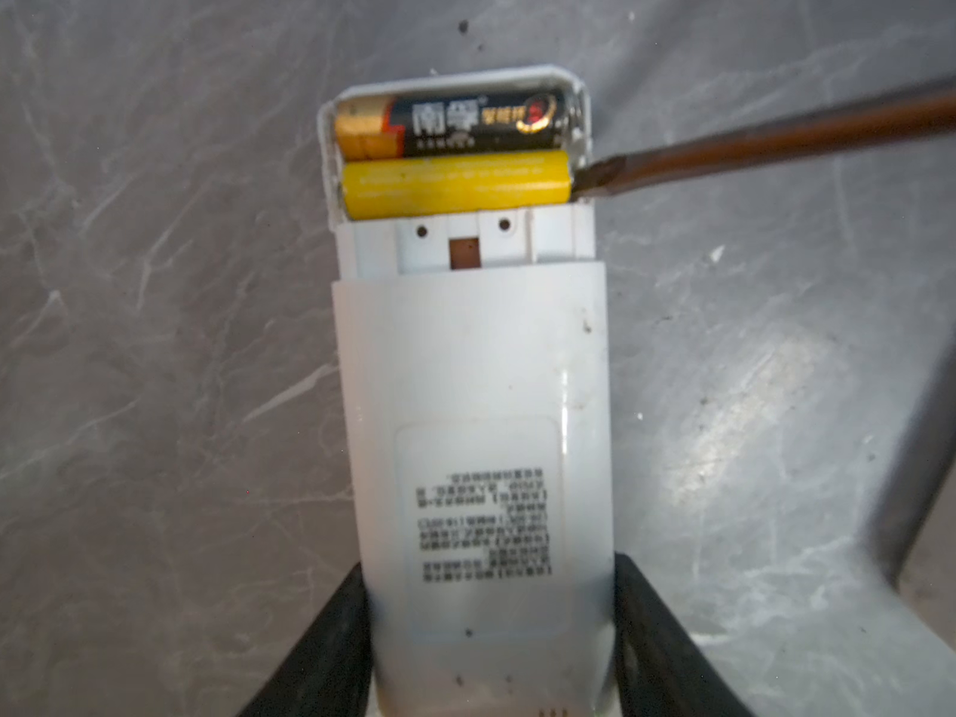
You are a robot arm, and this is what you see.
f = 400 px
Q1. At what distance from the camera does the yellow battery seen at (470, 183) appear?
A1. About 72 mm

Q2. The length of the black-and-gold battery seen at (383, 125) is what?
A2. About 43 mm

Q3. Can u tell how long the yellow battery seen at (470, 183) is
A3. About 41 mm

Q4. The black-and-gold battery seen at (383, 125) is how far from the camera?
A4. About 73 mm

